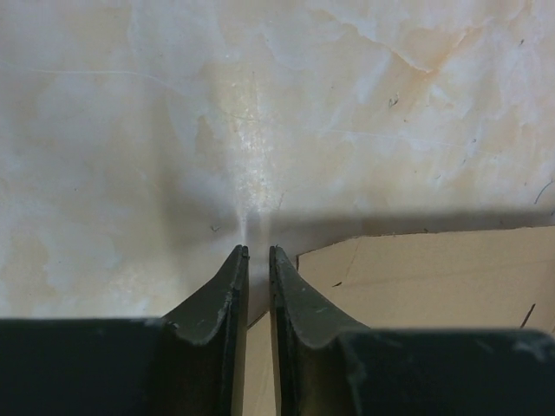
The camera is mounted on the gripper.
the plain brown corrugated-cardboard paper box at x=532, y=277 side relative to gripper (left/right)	right
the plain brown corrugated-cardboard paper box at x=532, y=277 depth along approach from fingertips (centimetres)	5.0
